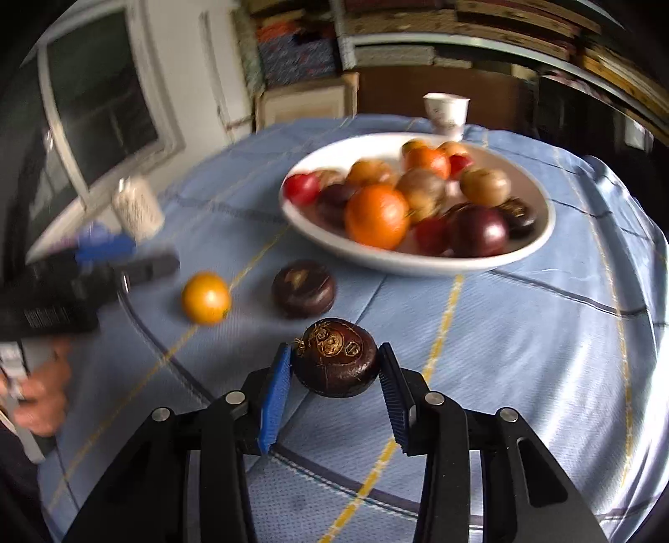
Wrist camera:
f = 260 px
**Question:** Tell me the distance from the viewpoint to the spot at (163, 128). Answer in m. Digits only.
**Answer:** 0.932

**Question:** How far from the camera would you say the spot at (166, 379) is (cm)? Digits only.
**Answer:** 14.2

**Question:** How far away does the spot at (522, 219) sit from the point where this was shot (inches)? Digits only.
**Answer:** 6.1

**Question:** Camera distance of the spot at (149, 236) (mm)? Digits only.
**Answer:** 286

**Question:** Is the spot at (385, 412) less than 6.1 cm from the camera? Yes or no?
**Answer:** No

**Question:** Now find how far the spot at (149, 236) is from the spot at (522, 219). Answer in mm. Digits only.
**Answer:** 424

